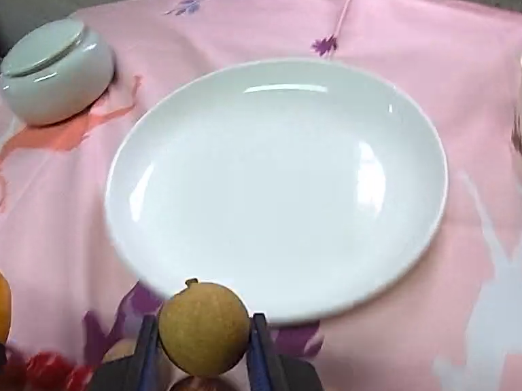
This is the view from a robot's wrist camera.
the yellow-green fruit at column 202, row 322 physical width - 2.5 cm
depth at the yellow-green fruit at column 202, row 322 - 10.5 cm
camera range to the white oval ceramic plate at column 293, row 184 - 31.4 cm
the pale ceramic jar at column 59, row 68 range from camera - 40.5 cm
